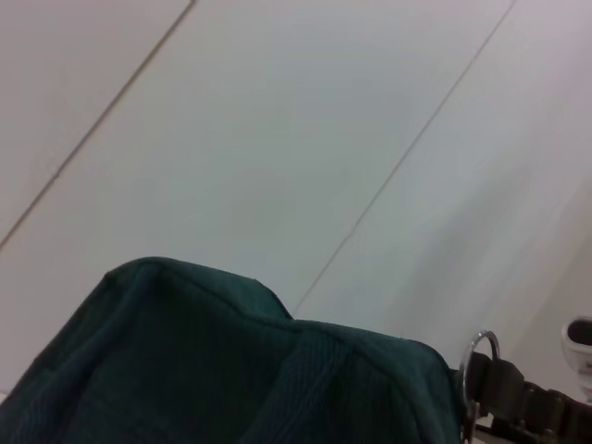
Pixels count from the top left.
Q: How far is pixel <29, 58> from me, looking through this camera?
A: Approx. 350 millimeters
Q: Taking depth into account, what's the distance between pixel <314, 177> and pixel <115, 178>?
A: Approx. 230 millimeters
Q: What's the distance from my viewpoint to pixel <221, 221>?
A: Approx. 533 millimeters
Q: Farther one, pixel <115, 178> or pixel <314, 177>?
A: Pixel <314, 177>
Q: How far apart, point to point, are pixel <221, 221> and pixel <29, 58>?
A: Approx. 229 millimeters
Q: Quick one: how much further out is pixel <505, 261> than pixel <380, 57>?
A: Approx. 567 millimeters
